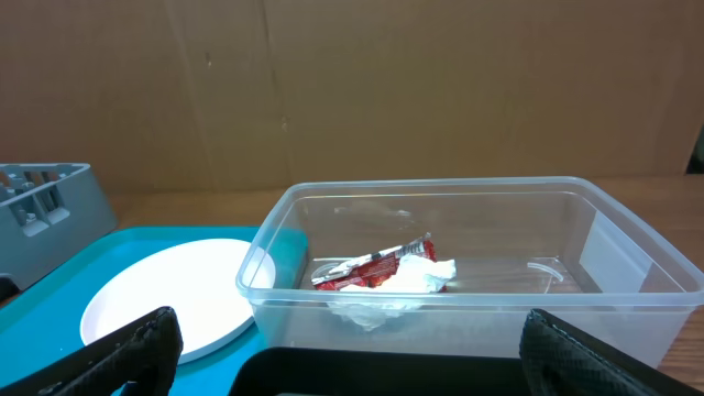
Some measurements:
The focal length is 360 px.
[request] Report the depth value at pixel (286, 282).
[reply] approximately 362 millimeters
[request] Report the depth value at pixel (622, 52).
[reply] approximately 511 millimeters
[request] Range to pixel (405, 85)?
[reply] approximately 556 millimeters
